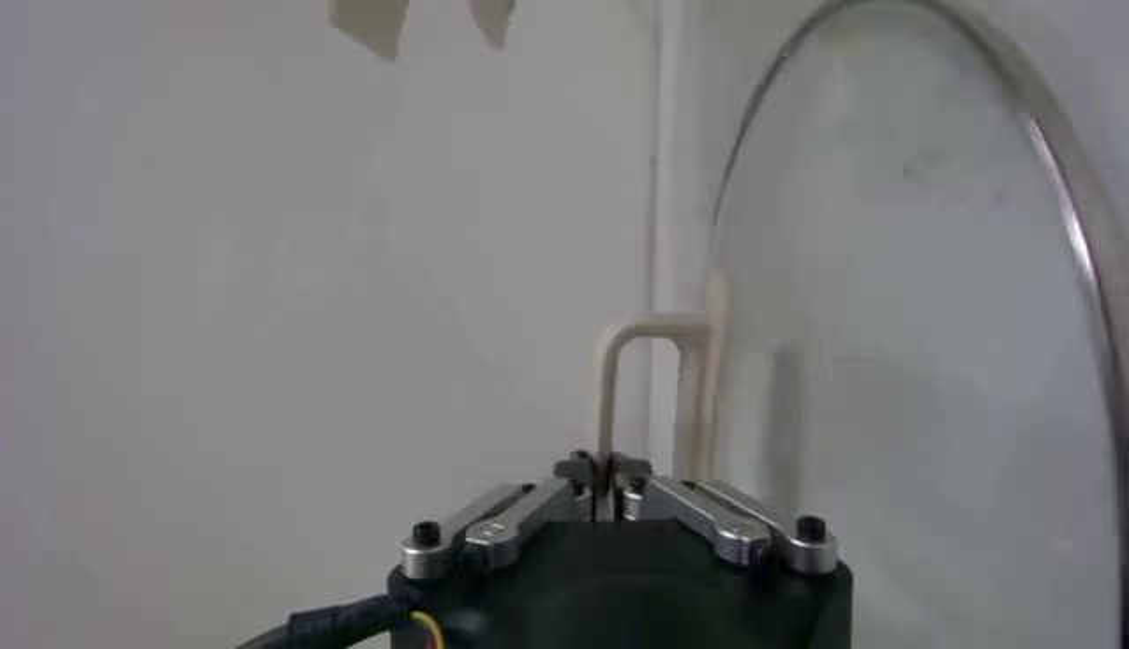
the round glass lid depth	15.3 cm
